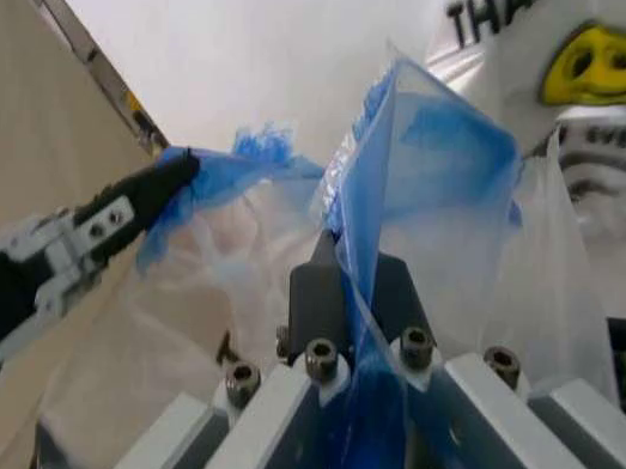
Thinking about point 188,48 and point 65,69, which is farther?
point 65,69

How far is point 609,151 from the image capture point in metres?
0.38

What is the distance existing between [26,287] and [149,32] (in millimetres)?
594

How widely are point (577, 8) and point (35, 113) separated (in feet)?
6.78

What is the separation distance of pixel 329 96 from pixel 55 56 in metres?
1.80

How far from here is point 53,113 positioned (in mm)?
1780

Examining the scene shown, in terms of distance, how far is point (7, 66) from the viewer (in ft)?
5.45

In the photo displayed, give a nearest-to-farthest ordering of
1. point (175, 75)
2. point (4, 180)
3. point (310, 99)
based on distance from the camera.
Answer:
point (310, 99) < point (175, 75) < point (4, 180)

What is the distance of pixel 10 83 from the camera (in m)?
1.67

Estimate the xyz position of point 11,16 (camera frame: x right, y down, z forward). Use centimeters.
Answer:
(-132.9, -72.1, 166.6)

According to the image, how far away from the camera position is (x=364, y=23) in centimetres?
45.2

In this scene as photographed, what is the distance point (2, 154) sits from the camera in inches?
65.31

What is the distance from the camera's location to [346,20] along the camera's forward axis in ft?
1.52

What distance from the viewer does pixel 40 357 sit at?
1774mm

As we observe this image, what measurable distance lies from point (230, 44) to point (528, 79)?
405 millimetres

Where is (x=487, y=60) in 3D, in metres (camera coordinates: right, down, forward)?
(0.161, -0.120, 0.365)

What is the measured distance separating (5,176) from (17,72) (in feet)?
1.16

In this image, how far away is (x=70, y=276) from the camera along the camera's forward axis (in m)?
0.17

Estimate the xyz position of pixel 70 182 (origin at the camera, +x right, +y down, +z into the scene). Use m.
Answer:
(-1.172, -0.189, 1.830)

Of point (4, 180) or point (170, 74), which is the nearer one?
point (170, 74)

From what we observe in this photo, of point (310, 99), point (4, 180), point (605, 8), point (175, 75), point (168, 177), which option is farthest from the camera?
point (4, 180)

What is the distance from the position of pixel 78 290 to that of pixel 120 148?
203.1 cm

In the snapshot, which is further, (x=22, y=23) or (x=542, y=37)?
(x=22, y=23)
